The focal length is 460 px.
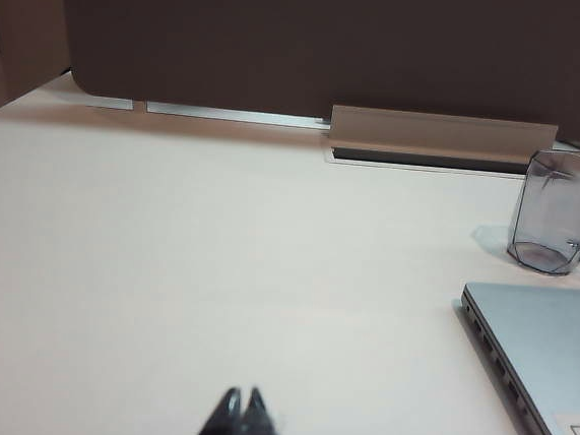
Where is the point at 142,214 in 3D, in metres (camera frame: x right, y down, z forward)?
(-0.151, -0.003, 0.473)

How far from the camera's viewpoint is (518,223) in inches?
18.15

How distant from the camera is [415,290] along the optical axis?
40.7 centimetres

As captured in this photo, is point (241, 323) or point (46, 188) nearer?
point (241, 323)

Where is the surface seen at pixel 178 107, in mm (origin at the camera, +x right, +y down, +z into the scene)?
(-195, -192, 806)

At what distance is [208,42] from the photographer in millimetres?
728

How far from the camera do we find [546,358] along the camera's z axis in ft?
1.042

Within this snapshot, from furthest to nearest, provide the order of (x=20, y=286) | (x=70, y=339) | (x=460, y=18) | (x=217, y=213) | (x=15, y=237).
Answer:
(x=460, y=18)
(x=217, y=213)
(x=15, y=237)
(x=20, y=286)
(x=70, y=339)

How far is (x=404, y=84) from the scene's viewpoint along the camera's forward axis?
29.65 inches

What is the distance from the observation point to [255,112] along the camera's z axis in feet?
2.588

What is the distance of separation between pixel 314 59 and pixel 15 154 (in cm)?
44.7

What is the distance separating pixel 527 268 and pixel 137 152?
1.603 feet

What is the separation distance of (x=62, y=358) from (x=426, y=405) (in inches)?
9.30

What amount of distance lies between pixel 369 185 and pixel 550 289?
26.2cm

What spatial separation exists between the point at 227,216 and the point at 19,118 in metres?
0.416

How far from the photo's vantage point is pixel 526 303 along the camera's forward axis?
0.370m

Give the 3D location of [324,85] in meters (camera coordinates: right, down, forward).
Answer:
(0.057, -0.216, 0.759)

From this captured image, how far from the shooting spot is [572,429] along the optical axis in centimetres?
26.8

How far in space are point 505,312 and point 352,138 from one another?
1.518 ft

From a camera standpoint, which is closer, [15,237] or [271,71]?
[15,237]

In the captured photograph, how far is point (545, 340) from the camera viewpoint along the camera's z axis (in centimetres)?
33.4

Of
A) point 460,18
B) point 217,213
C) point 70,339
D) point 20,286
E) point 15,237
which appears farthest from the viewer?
point 460,18

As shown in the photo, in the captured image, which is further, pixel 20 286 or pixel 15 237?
pixel 15 237
